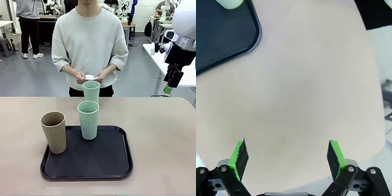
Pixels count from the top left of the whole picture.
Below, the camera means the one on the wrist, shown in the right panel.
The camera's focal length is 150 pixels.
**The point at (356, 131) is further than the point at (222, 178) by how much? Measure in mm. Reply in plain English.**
by 332 mm

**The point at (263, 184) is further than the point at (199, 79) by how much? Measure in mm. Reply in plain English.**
by 76 mm

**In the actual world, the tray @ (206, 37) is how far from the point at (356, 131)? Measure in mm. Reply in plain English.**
About 506 mm apart.

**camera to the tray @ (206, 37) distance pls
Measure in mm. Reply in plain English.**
The depth is 316 mm.

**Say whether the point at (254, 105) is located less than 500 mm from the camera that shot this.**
yes

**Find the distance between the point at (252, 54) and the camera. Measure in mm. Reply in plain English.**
Close to 344 mm.

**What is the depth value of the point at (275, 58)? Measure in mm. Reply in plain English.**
352 mm.

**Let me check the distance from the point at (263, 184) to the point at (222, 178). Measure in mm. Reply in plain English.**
Best guess: 401 mm.

